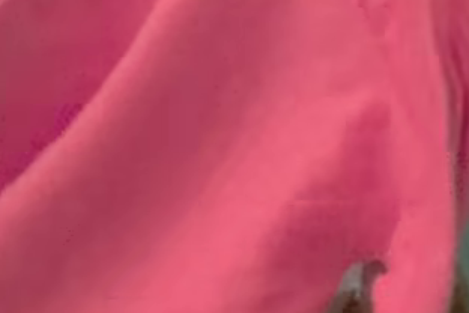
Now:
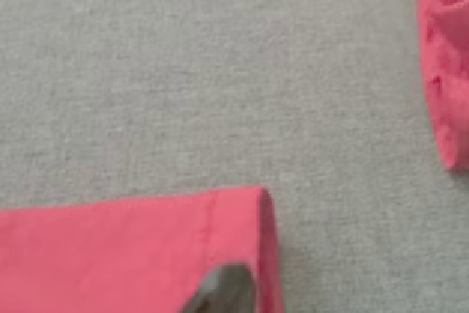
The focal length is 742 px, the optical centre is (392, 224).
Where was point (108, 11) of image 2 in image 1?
out of view
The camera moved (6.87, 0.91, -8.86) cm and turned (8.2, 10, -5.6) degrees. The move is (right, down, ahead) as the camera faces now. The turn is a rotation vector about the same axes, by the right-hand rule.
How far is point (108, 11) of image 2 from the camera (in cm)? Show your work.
Match in image 1: out of view, so can't triangulate
Estimated depth ~ 26.5 cm
